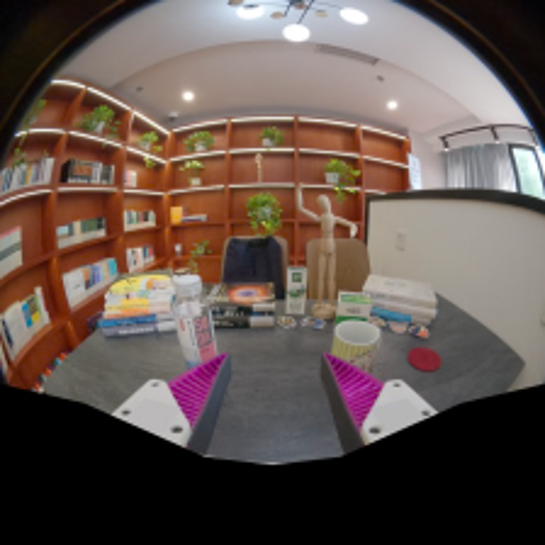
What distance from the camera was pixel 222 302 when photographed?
56.2cm

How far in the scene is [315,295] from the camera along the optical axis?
1187 mm

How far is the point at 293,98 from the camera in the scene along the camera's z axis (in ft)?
5.81

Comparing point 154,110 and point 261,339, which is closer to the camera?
point 261,339

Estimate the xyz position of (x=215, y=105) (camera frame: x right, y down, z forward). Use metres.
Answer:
(-0.699, -1.974, 1.874)

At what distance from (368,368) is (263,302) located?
0.32 meters

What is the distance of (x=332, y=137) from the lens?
2.24 meters

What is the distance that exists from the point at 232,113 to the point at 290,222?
1.65 meters

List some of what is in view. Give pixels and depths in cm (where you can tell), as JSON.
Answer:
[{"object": "grey round table", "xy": [273, 366], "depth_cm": 38.2}, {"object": "pale cap", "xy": [186, 281], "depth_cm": 25.6}, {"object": "pale green round cup", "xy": [356, 341]}, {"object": "wooden jointed mannequin", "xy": [327, 244], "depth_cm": 53.4}, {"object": "small red round lid", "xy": [424, 361], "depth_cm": 33.5}]

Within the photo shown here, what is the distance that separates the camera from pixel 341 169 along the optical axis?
6.925 feet

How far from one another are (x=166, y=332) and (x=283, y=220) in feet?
6.98

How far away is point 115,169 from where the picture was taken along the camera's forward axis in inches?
55.15

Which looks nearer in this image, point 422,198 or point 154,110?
point 422,198

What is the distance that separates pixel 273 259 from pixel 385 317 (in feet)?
2.31

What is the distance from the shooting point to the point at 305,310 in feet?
2.03

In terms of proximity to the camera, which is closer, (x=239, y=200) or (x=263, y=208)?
(x=263, y=208)

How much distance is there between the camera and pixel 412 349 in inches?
15.27

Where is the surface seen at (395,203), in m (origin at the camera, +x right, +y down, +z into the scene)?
(0.678, -0.380, 1.003)
